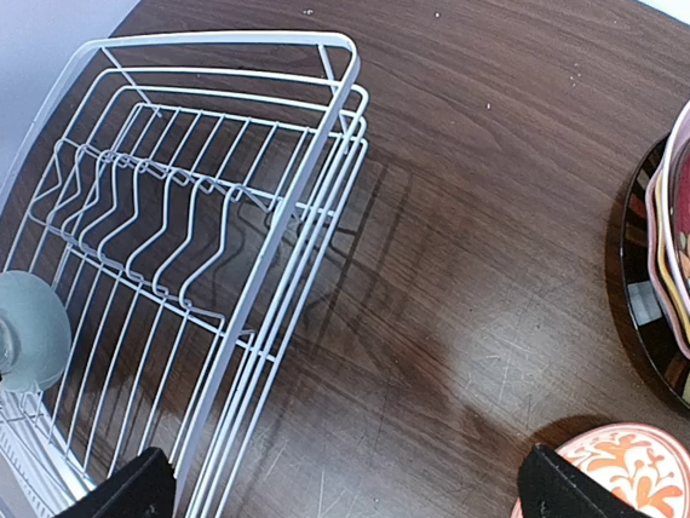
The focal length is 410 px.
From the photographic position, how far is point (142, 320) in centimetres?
34.0

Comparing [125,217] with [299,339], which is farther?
[125,217]

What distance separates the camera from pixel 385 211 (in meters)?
0.300

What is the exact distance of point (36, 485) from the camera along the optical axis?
330mm

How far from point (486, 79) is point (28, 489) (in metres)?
0.650

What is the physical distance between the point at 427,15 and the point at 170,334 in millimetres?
377

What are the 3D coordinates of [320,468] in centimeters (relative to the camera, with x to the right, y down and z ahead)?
(-1.7, 14.7, 26.3)

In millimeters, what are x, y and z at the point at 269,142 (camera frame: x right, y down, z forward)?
(-66, -103, 348)

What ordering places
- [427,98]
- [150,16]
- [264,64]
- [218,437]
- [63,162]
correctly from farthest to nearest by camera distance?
[150,16], [63,162], [264,64], [427,98], [218,437]

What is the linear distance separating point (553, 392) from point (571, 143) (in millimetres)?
182

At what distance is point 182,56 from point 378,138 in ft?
0.957

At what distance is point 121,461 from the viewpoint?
12.22 inches

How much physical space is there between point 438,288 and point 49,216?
1.566 ft

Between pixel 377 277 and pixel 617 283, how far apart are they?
0.171m

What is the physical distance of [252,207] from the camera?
33.5 cm

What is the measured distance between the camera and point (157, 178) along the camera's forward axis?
38.0 cm

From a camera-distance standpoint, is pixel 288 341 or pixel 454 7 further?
pixel 454 7

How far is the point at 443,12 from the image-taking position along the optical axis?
0.337m

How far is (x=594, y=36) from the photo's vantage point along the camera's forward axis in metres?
0.286

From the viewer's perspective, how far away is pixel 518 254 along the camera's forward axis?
0.864 feet

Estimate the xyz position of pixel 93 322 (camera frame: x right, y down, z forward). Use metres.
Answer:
(-0.254, 0.064, 0.359)

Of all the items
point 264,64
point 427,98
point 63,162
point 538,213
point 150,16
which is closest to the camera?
point 538,213

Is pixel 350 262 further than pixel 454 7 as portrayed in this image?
No
